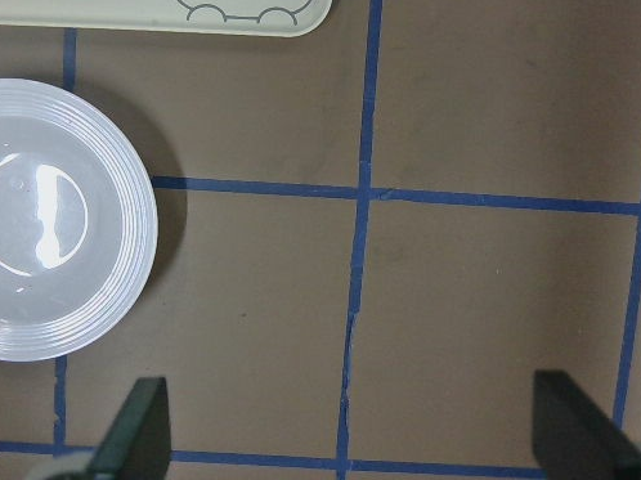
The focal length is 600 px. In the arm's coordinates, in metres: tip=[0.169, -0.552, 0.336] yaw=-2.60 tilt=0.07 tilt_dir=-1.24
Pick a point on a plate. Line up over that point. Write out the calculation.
Plate: pixel (23, 209)
Where the gripper would land: (312, 224)
Error right in the image ≈ -0.235 m
Error up in the image ≈ 0.020 m
Image right, in the arm's axes = (cos(yaw), sin(yaw)) = (cos(-2.60), sin(-2.60)) = (-0.857, -0.516)
Image up, in the arm's axes = (-sin(yaw), cos(yaw)) = (0.516, -0.857)
Move = error right · image right + error up · image up = -0.235 · (-0.857, -0.516) + 0.020 · (0.516, -0.857) = (0.212, 0.104) m
New position = tip + move = (0.169, -0.552) + (0.212, 0.104) = (0.381, -0.448) m
Distance to move = √(0.212² + 0.104²) = 0.236 m
Lined up before moving (within 0.02 m)? 0.236 ≥ 0.02, so no
